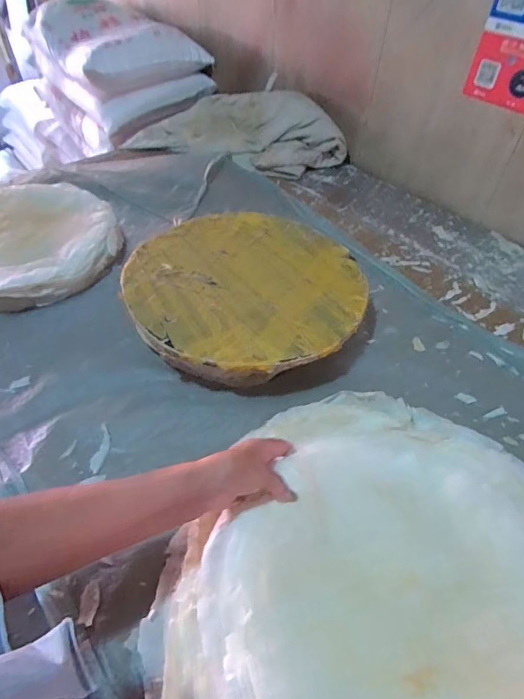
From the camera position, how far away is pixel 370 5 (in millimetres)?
1046

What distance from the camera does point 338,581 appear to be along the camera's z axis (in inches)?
18.08

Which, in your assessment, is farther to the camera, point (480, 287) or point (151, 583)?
point (480, 287)

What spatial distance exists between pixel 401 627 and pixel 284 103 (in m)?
1.31

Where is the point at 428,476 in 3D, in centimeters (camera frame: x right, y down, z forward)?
(20.4, 15.3, 54.2)

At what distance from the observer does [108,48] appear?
134.2cm

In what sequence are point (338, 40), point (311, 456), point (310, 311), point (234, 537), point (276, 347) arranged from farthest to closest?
1. point (338, 40)
2. point (310, 311)
3. point (276, 347)
4. point (311, 456)
5. point (234, 537)

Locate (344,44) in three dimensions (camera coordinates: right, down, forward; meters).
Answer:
(0.233, -0.869, 1.187)

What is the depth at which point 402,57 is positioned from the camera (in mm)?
1005

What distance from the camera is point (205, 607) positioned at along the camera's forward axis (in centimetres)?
44.0

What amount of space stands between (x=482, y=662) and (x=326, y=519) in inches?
7.04

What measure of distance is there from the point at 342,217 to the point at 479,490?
732mm

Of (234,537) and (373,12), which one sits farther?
(373,12)

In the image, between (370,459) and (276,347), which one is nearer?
(370,459)

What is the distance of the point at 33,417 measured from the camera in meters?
0.65

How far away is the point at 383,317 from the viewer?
0.82 m

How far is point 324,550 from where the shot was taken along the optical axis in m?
0.48

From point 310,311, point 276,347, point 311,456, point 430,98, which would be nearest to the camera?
point 311,456

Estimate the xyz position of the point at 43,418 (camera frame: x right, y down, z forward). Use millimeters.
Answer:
(-326, 100, 644)

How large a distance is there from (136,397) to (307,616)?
1.264 ft

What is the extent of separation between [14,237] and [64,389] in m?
0.38

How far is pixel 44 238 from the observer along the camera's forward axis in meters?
0.86

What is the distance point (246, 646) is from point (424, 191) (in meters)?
1.10
